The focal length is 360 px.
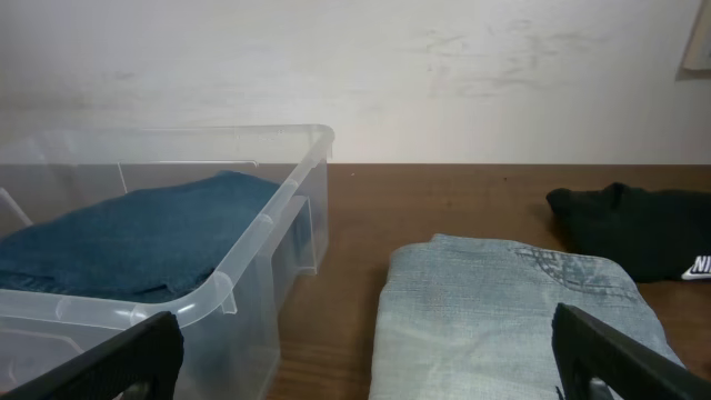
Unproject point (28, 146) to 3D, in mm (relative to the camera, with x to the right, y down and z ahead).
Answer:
(-396, -64, 437)

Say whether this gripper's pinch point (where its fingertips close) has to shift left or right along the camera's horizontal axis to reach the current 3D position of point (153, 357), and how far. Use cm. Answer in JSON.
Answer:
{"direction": "left", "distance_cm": 4.4}

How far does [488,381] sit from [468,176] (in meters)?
0.39

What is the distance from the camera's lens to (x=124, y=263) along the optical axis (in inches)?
12.60

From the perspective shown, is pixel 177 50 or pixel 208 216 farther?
pixel 177 50

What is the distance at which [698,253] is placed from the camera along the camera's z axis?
1.069 feet

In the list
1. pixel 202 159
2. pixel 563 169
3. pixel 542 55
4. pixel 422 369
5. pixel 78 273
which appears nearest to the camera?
pixel 422 369

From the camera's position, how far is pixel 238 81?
611mm

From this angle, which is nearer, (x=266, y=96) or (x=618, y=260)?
(x=618, y=260)

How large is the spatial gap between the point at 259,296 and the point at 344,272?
5.75 inches

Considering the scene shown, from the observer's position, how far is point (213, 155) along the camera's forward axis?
1.426 feet

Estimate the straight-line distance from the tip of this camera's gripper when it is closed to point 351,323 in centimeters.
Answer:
24.3

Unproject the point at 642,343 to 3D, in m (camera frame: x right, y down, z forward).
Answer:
(0.193, 0.097, 0.237)

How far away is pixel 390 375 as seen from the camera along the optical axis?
9.10 inches

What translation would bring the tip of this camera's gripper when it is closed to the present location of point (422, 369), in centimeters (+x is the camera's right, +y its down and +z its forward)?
(4.6, 7.6, 13.8)

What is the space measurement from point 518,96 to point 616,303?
376mm

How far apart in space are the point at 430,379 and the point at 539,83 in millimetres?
477

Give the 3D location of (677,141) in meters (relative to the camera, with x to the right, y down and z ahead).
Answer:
(0.490, -0.086, 0.539)

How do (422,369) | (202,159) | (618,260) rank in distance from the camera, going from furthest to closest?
(202,159) > (618,260) > (422,369)

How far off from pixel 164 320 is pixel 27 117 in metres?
0.90

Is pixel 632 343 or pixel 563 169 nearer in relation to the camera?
pixel 632 343

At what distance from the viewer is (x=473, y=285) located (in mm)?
276

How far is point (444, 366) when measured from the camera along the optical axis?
234 mm

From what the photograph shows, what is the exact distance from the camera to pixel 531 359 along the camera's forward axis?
231 mm

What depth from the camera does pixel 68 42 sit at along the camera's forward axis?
62.9cm

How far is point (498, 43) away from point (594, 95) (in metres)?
0.16

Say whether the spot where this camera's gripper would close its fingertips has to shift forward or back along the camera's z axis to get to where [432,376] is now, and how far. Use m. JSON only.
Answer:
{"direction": "forward", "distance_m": 0.133}
